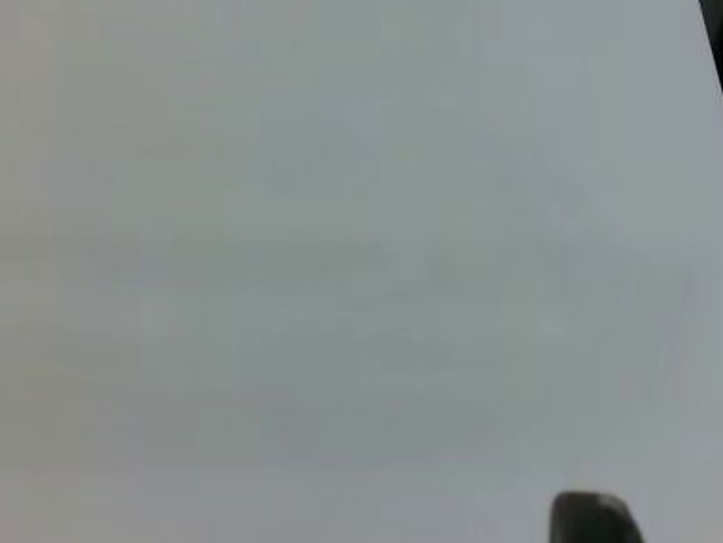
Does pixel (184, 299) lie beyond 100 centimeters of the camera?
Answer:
No
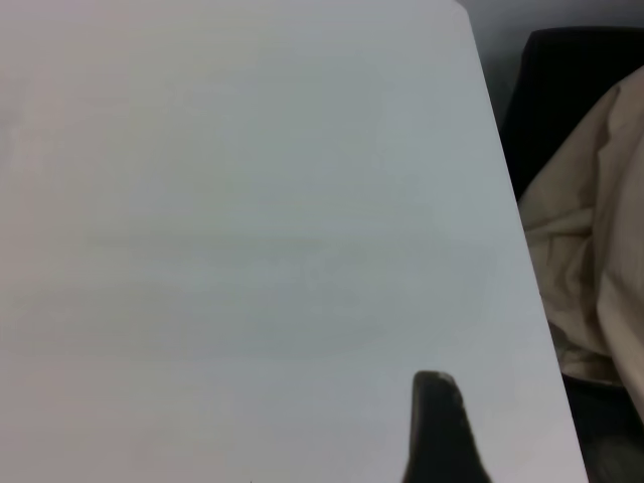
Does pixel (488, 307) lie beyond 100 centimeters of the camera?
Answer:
No
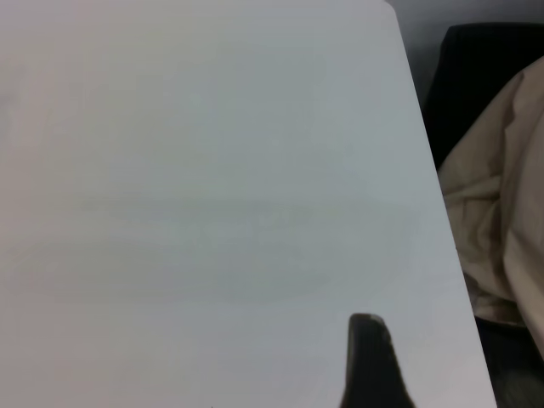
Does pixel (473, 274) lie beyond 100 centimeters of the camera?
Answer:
No
